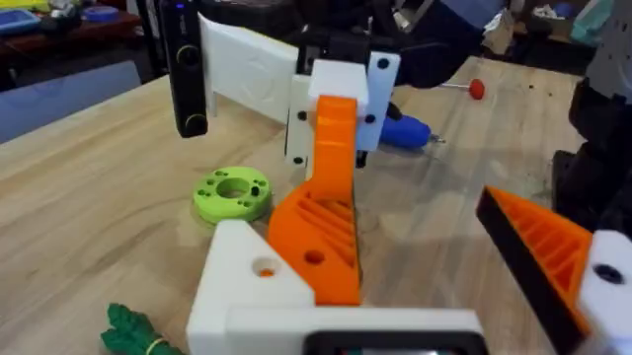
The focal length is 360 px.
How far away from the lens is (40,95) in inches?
51.60

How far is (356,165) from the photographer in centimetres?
28.9

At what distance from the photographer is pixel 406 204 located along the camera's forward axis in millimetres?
436

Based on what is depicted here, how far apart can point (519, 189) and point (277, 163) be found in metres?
0.319

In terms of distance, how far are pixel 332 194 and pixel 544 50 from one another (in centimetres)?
147.7

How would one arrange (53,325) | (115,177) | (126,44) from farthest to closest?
(126,44), (115,177), (53,325)

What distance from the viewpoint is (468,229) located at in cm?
40.5

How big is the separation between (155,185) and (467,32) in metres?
0.378

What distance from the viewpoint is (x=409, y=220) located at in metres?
0.414

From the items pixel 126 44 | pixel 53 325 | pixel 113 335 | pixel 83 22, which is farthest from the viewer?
pixel 126 44

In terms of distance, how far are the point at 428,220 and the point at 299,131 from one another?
0.226m

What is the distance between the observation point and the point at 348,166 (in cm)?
17.1

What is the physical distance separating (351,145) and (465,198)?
326 mm

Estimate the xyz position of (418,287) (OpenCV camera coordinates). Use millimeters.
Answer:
(100, 101, 341)

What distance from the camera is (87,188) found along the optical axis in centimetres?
43.8

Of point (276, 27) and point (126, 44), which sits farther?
point (126, 44)

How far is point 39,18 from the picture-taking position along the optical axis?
1195mm

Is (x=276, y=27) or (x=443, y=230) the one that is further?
(x=276, y=27)

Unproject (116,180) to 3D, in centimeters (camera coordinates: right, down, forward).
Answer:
(-24.7, 0.0, 45.0)

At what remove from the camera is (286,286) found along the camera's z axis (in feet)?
0.486

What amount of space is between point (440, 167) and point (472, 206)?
83mm

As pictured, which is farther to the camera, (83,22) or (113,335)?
(83,22)

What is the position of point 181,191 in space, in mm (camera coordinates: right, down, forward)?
(-161, 13, 439)
